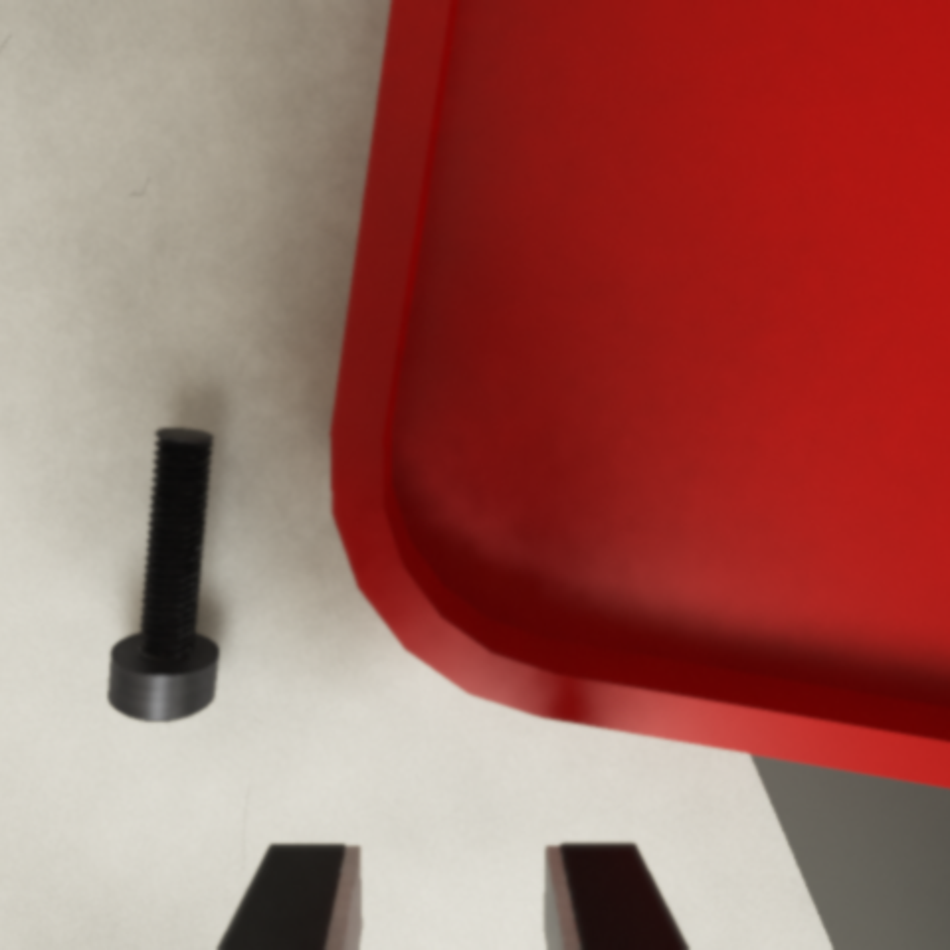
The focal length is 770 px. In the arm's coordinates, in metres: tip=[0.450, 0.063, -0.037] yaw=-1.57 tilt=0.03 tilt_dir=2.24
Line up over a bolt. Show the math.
Bolt: pixel (169, 644)
Where the gripper would land: (458, 743)
Error right in the image ≈ -0.041 m
Error up in the image ≈ 0.021 m
Image right, in the arm's axes = (cos(yaw), sin(yaw)) = (cos(-1.57), sin(-1.57)) = (0.001, -1.000)
Image up, in the arm's axes = (-sin(yaw), cos(yaw)) = (1.000, 0.001)
Move = error right · image right + error up · image up = -0.041 · (0.001, -1.000) + 0.021 · (1.000, 0.001) = (0.021, 0.041) m
Goal = tip + move = (0.450, 0.063) + (0.021, 0.041) = (0.471, 0.104) m
Distance to move = √(0.021² + 0.041²) = 0.046 m
Lined up to begin with (within 0.02 m)? 0.046 ≥ 0.02, so no
